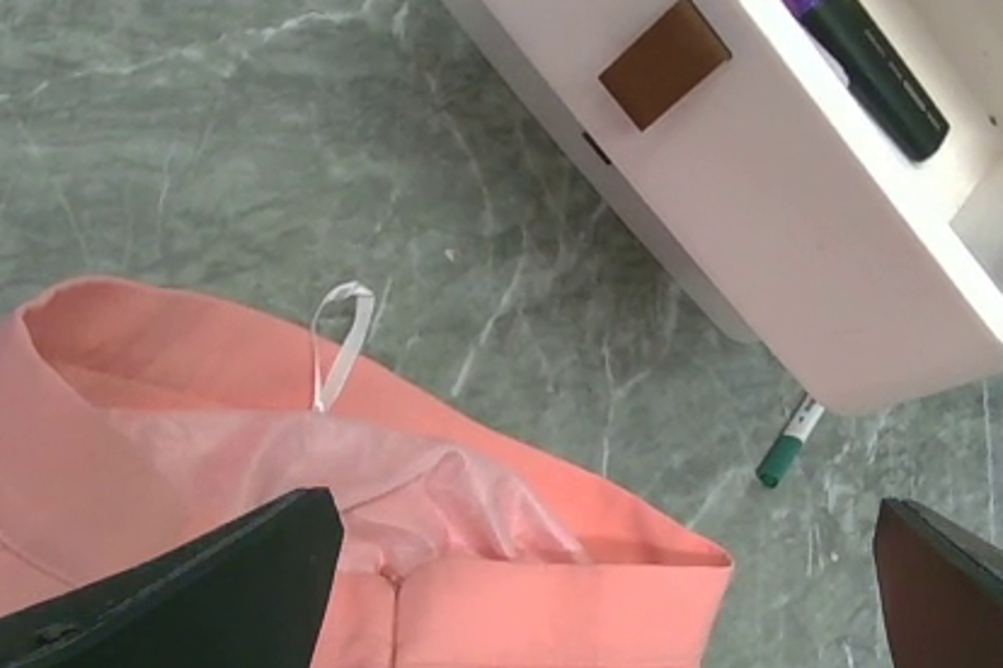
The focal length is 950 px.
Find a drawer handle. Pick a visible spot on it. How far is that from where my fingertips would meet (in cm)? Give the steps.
Where the fingertips would meet: at (603, 516), depth ≈ 14.9 cm
Drawer handle: at (679, 52), depth ≈ 25.5 cm
Ahead = object depth - fingertip depth = 25.5 - 14.9 = 10.6 cm
Right of the fingertips ≈ 1.6 cm
Down from the fingertips ≈ -11.2 cm
Straight-line distance = sqrt(ahead^2 + right^2 + down^2) = sqrt(10.6^2 + 1.6^2 + (-11.2)^2) = 15.5 cm
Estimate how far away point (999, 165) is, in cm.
38.2
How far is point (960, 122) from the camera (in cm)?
37.3
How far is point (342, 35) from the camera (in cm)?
42.8
